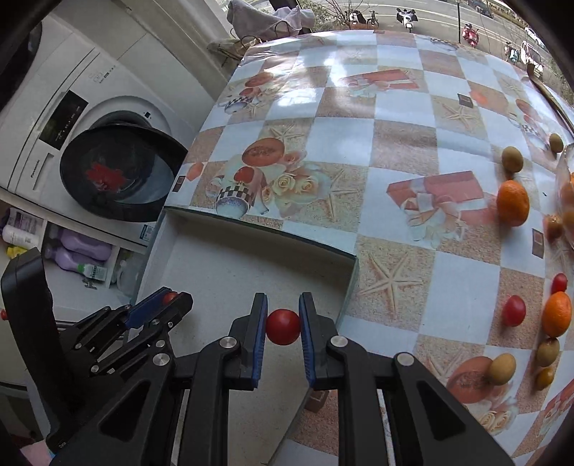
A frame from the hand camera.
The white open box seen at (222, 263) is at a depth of 20.5 cm.
